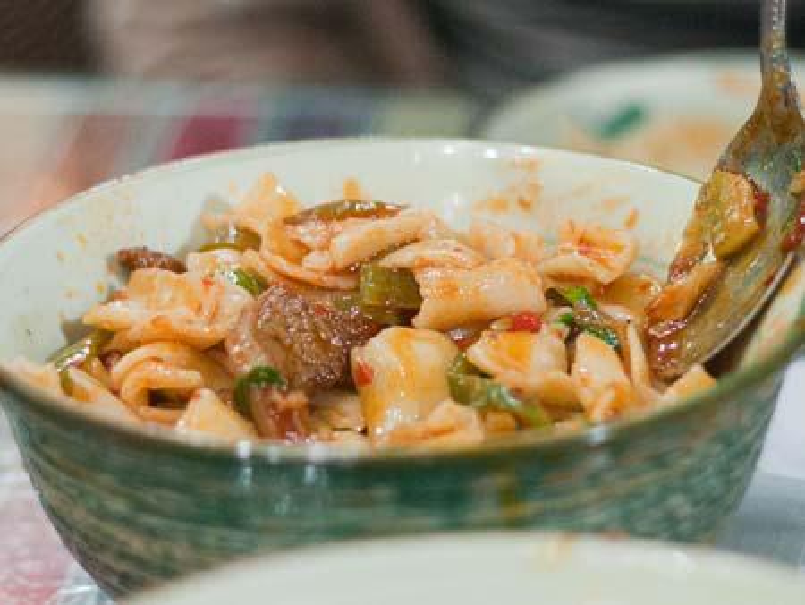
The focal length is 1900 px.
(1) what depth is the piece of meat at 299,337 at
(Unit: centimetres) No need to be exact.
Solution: 42
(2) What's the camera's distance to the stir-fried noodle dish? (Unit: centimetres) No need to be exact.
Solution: 44
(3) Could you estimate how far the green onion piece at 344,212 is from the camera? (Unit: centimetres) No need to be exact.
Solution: 48
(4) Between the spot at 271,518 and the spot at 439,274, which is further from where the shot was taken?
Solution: spot at 439,274
